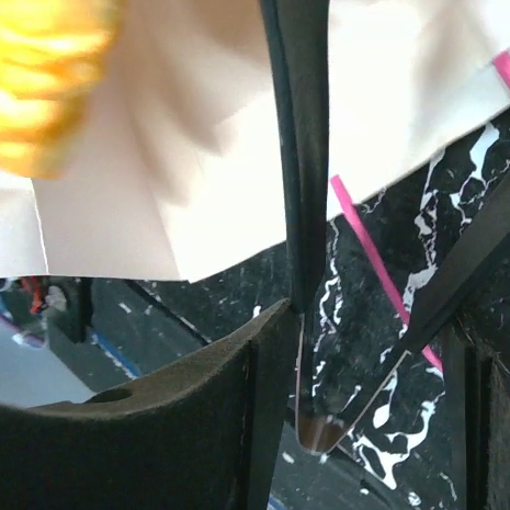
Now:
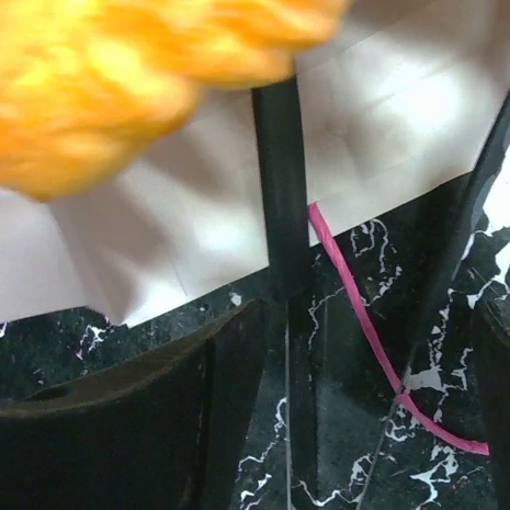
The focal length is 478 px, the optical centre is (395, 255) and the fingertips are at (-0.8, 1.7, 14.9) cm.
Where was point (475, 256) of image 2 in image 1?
[452, 155]
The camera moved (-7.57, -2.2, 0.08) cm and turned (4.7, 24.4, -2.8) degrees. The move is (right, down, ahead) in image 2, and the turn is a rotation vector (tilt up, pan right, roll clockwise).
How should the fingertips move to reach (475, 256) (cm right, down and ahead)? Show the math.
Same point in image 1: (452, 155)
Lens distortion: small
With the camera's turn undone = (452, 155) rotated by (-4.7, -24.4, 2.8) degrees = (248, 191)
Parallax in x = 248 - 475 = -227 px
Pixels from centre = 248 - 395 = -147 px
Depth = (focal length * move right - pixels from centre * move ahead) / parallax = (478 * (-7.57) - (-147) * 0.08) / (-227) = (-3618.46 - (-11.76)) / (-227) = -3606.7 / (-227) = 15.9 cm
Right of the camera = (x - centre x) * depth / focal length = (475 - 395) * 15.9 / 478 = 2.7 cm
Down from the camera = (y - centre y) * depth / focal length = (256 - 255) * 15.9 / 478 = 0.0 cm
Offset = (right, down, depth) - fingertips = (2.7, 0.0, 15.9) - (-0.8, 1.7, 14.9) = (3.5, -1.7, 1.0) cm
Would the fingertips close on that exact spot? no
